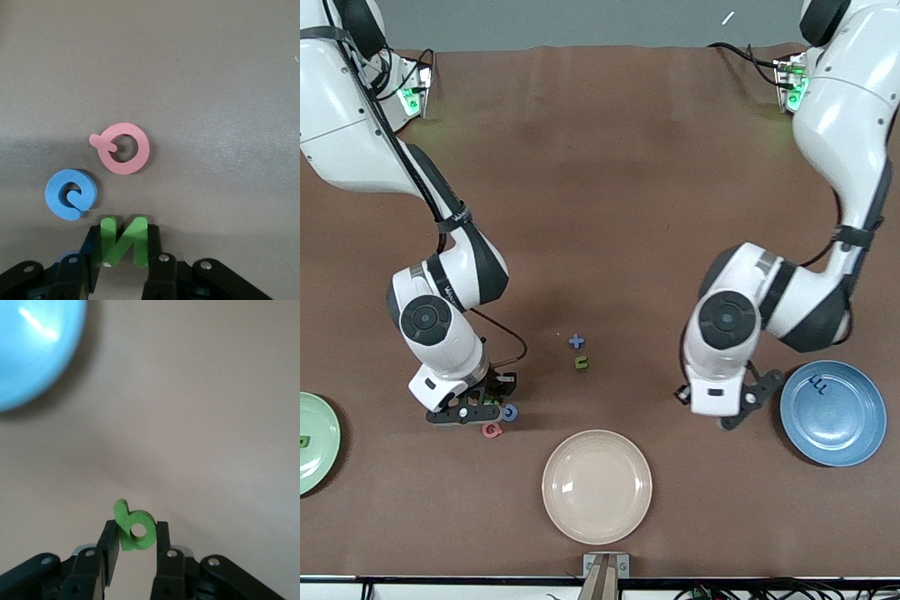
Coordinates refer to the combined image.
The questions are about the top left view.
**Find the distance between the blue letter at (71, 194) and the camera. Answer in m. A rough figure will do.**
0.15 m.

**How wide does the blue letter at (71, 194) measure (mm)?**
33 mm.

